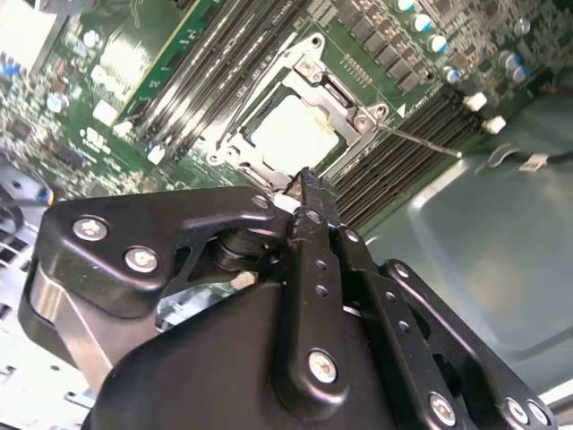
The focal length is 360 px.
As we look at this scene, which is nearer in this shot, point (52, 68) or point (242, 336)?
point (242, 336)

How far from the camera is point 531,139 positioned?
0.651 feet

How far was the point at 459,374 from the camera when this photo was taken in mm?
93

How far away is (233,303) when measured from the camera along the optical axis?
7.6cm

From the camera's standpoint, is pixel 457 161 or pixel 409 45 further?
pixel 457 161

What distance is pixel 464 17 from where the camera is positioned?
7.43 inches

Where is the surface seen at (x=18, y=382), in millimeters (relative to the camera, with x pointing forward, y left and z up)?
(224, 170, -108)

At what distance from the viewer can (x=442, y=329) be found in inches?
3.93

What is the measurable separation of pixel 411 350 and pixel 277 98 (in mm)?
166

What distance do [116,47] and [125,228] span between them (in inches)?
6.54

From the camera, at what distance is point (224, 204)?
0.102 metres

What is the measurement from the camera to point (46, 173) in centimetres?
23.7

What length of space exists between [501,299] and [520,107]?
0.126 meters

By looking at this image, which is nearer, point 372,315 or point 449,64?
point 372,315

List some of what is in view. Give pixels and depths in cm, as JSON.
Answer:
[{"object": "cpu cover", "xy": [340, 98], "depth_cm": 20.7}]

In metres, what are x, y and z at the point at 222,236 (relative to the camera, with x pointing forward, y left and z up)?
(0.107, 0.019, -0.007)

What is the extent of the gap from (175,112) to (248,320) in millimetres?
172

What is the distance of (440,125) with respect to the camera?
0.714 feet
